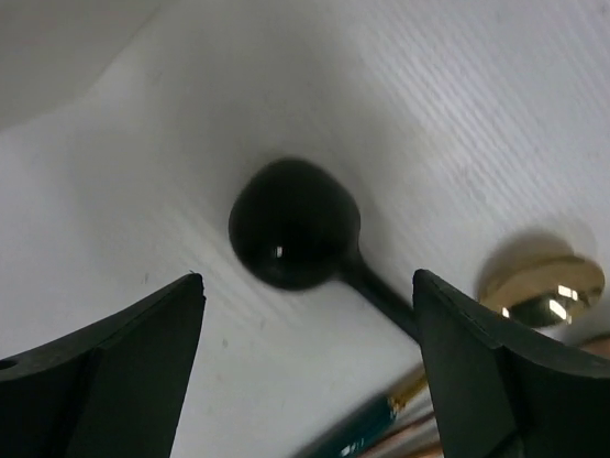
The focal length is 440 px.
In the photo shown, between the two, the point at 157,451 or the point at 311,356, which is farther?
the point at 311,356

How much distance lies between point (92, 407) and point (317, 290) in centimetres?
10.9

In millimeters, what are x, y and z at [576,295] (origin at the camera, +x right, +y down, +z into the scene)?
(99, 24, 154)

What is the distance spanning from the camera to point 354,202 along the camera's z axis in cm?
15.6

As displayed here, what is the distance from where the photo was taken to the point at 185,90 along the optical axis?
152 mm

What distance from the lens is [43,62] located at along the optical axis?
0.145 m

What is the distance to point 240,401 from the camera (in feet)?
0.671

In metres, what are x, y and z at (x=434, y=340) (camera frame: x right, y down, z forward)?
(0.036, 0.031, 0.120)

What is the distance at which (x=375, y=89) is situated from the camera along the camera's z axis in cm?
14.8

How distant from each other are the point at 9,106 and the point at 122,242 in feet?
0.203

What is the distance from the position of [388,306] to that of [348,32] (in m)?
0.103

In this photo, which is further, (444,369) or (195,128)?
(195,128)

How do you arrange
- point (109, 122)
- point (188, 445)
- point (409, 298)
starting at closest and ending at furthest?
point (109, 122) → point (409, 298) → point (188, 445)

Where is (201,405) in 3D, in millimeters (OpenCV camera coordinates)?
(-49, 83, 207)

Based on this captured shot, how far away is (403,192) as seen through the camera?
162 millimetres

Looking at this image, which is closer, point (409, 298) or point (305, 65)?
point (305, 65)

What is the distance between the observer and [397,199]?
6.41 inches

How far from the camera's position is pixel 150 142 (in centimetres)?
15.9

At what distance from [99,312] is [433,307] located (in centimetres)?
14.2

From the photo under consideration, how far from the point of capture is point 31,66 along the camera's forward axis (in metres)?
0.146

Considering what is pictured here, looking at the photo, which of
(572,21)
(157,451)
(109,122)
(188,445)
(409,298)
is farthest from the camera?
(188,445)

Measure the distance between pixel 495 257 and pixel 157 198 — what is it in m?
0.134

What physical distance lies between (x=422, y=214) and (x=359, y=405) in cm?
9.8
